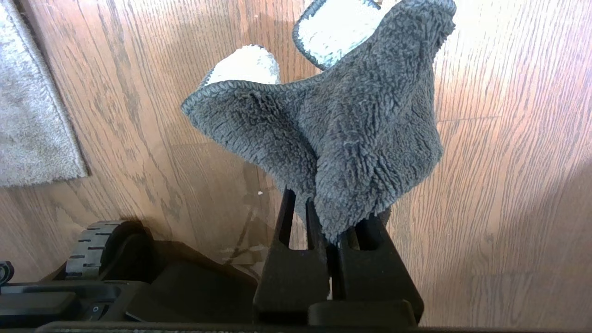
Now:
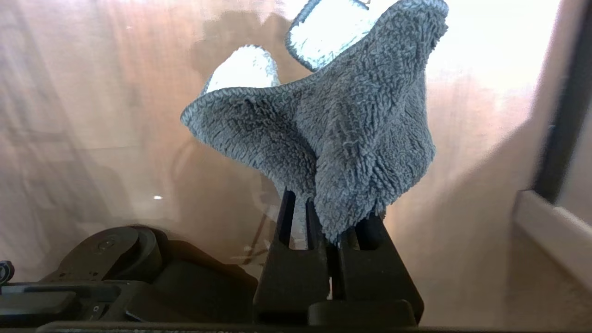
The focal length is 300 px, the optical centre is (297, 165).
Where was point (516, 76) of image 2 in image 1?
out of view
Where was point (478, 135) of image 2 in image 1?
out of view
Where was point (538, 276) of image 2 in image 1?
out of view
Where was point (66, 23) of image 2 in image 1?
[191, 15]
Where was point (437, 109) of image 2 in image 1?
[557, 97]
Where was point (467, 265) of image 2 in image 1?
[566, 256]
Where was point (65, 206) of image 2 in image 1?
[163, 204]
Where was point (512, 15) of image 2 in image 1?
out of view
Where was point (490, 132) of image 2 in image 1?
out of view
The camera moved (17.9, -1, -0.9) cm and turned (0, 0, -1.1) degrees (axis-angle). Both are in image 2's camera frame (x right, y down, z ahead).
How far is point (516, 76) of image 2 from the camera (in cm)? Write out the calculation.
In image 1: out of view, so can't triangulate
Depth ≈ 43.1 cm
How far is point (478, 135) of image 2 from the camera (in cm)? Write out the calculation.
In image 1: out of view, so can't triangulate
Depth ≈ 46.8 cm
